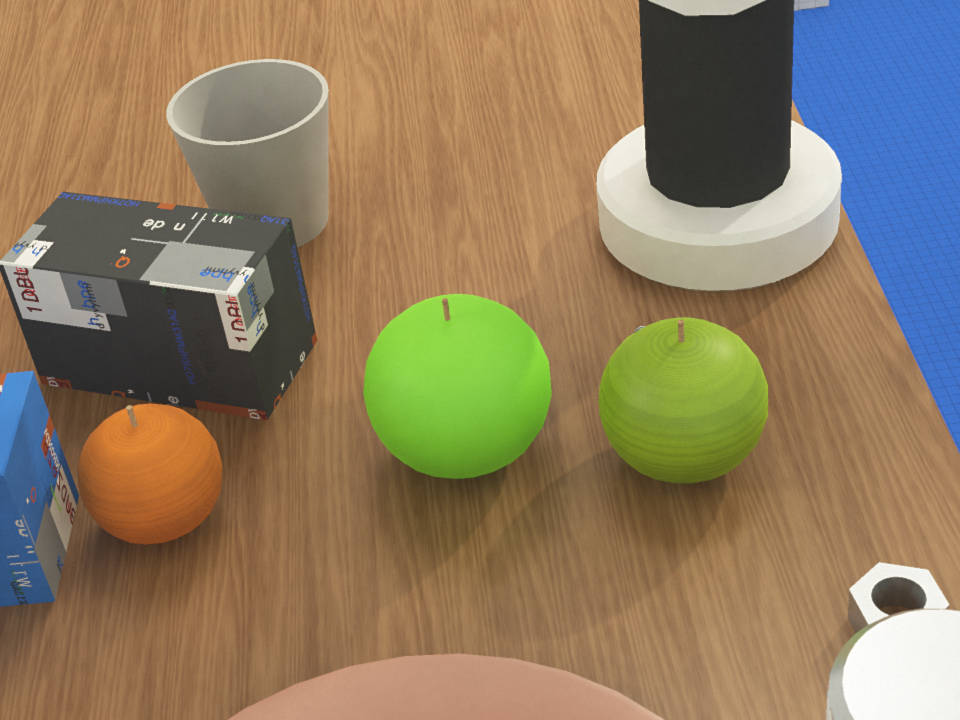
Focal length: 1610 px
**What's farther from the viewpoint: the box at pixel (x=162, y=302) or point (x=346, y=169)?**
point (x=346, y=169)

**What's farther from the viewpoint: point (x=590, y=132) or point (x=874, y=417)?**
point (x=590, y=132)

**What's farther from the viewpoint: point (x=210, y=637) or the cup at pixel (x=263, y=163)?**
cup at pixel (x=263, y=163)

